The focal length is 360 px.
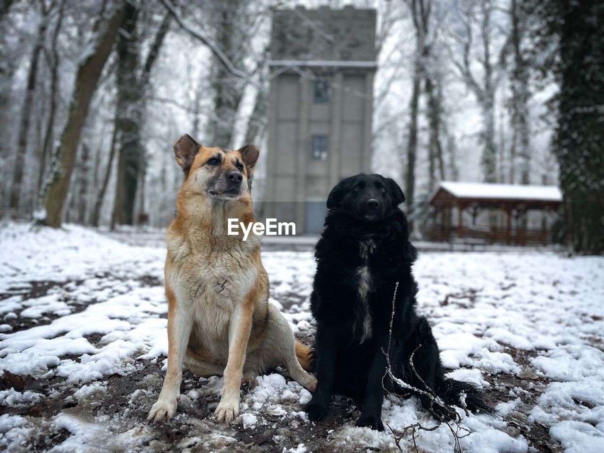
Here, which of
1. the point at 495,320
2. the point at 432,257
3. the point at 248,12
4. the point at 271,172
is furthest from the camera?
the point at 271,172

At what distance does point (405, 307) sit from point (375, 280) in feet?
0.89

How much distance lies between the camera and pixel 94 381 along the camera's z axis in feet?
8.64

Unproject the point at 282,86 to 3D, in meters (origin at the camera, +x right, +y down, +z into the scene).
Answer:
(-1.20, -8.63, 22.16)

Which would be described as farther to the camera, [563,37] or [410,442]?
[563,37]

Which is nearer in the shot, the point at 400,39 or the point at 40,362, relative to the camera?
the point at 40,362

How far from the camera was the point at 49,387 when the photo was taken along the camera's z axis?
2477 millimetres

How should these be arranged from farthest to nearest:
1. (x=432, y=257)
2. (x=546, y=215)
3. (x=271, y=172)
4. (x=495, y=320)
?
1. (x=546, y=215)
2. (x=271, y=172)
3. (x=432, y=257)
4. (x=495, y=320)

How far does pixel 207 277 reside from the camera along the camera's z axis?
235 centimetres

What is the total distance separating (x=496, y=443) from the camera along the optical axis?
6.80 feet

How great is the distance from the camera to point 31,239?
9359 millimetres

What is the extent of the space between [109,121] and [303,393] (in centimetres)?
2059

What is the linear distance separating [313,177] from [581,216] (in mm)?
14173

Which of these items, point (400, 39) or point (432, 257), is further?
point (400, 39)

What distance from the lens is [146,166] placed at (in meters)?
27.5

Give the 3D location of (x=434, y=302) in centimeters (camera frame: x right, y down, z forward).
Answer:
(207, 119, 561)

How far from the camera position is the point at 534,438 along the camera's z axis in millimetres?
2176

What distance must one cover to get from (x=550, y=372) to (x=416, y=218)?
2428 cm

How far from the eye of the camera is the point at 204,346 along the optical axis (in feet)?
8.53

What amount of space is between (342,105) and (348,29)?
4527 mm

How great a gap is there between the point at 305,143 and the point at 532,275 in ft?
52.7

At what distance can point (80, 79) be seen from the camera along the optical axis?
34.4 feet

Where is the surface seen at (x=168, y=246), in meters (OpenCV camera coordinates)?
(-0.94, 0.14, 2.53)
